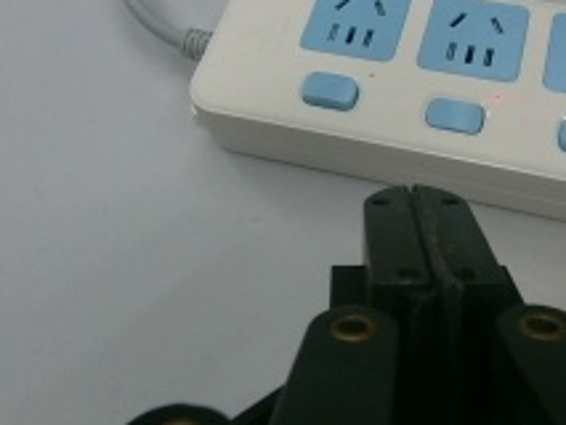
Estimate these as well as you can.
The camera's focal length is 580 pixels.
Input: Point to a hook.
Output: not found
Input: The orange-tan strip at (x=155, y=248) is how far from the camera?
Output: not found
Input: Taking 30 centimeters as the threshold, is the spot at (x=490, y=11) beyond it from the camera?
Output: no
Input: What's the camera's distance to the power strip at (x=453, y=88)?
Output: 18 centimeters
